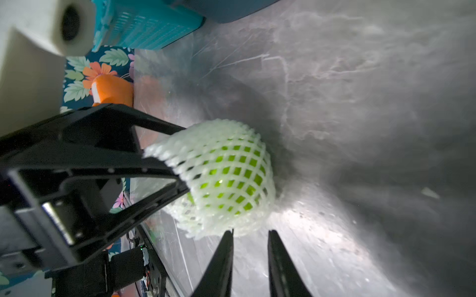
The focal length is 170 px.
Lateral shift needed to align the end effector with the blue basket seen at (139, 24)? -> The lateral move that lines the hand up with the blue basket seen at (139, 24) is 13.8cm left.
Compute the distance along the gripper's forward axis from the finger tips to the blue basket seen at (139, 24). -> Along where the gripper points, the separation between its tips and the blue basket seen at (139, 24) is 19.0cm.
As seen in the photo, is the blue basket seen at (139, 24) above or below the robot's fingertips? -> The blue basket seen at (139, 24) appears above the robot's fingertips in the photo.
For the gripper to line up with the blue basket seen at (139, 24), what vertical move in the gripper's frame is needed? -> On the wrist cam picture, the blue basket seen at (139, 24) is away from where the fingers aim, vertically, by 12.2cm up.
